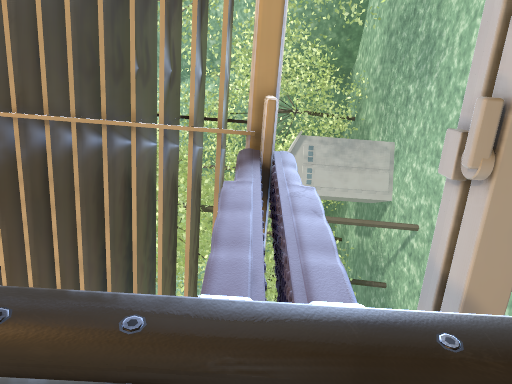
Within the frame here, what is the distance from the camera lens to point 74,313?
0.235ft

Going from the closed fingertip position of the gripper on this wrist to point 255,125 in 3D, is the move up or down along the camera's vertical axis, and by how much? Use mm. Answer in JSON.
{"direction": "up", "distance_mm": 24}

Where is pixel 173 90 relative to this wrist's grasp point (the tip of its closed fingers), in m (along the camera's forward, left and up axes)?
(0.016, 0.052, 0.047)

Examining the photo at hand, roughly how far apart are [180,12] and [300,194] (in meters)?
0.14

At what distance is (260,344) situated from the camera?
0.225 ft

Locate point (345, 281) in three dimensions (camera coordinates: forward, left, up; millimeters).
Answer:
(105, -24, -24)

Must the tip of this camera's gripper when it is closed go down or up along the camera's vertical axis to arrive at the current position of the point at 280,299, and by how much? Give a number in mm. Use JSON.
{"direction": "down", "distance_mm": 45}

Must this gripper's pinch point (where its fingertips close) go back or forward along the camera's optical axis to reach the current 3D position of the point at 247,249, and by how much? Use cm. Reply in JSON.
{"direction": "back", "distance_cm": 9.3}

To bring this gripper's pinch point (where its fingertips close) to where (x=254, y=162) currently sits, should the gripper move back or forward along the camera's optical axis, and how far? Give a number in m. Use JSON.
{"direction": "back", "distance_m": 0.024}

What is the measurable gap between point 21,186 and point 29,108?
0.141 ft

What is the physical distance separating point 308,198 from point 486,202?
0.692 feet

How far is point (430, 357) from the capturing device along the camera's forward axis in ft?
0.23

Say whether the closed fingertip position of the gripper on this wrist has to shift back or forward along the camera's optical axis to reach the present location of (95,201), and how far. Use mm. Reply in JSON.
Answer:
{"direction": "forward", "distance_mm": 31}

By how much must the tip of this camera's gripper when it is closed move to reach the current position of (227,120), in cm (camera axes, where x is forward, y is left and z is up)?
(4.7, 2.3, 3.6)

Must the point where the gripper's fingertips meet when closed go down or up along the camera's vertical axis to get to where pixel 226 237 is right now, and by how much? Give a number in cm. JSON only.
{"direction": "down", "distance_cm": 2.5}

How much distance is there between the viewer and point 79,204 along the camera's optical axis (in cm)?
21.7

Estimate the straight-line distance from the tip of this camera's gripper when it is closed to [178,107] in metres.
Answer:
0.08

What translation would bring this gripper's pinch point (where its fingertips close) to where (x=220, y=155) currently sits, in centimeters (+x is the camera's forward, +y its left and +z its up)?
(0.3, 2.4, 0.9)

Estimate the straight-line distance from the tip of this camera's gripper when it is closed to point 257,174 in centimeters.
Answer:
3.8

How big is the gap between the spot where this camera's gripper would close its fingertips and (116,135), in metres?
0.09
